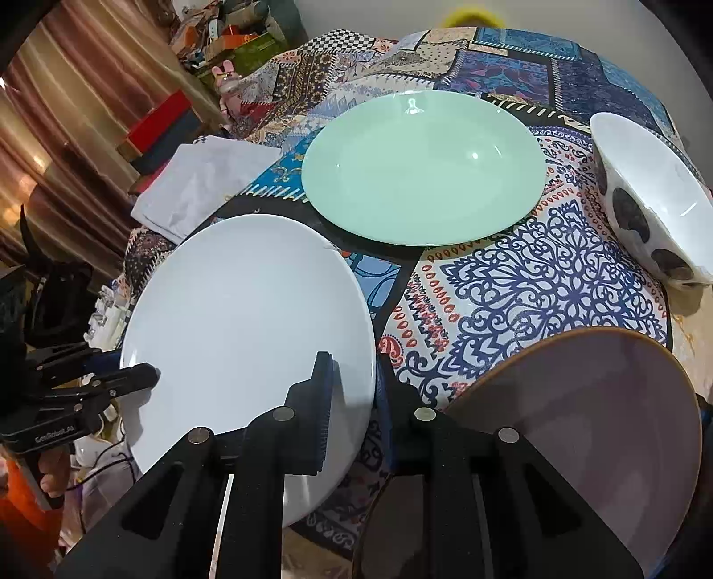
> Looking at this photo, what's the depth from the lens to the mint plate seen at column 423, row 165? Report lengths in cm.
18.3 centimeters
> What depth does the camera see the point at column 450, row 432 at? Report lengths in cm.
6.7 centimeters
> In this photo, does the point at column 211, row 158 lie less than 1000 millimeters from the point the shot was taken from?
Yes
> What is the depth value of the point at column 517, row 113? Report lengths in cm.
17.1 centimeters
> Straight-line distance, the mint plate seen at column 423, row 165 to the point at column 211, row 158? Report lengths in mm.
564 millimeters
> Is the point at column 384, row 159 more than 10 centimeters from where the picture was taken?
Yes
